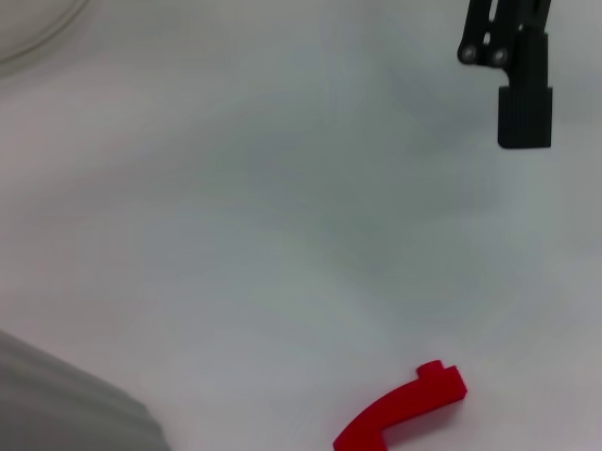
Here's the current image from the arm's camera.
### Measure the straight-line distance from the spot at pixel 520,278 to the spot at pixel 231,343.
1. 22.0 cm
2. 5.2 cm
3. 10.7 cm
3

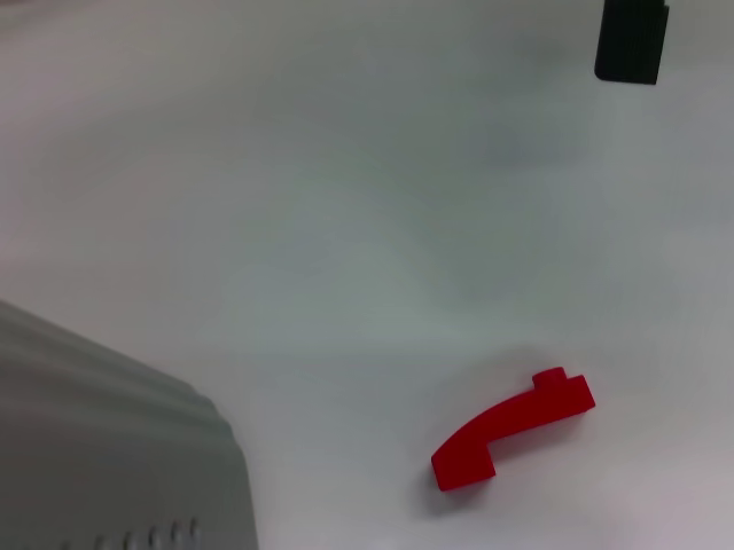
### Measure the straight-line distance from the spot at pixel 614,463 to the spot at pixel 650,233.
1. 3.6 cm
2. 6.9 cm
2

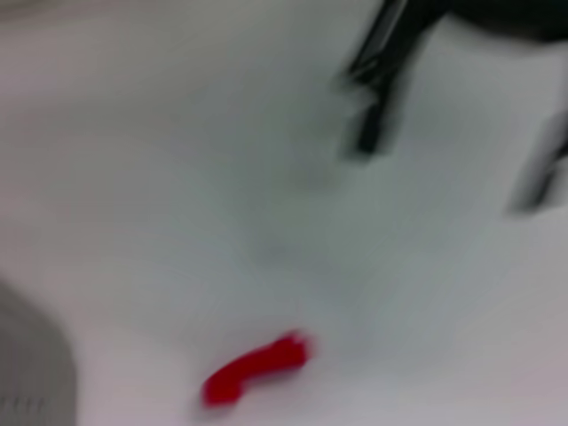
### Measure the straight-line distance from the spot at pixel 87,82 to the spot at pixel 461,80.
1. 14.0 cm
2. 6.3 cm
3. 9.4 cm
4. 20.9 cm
4

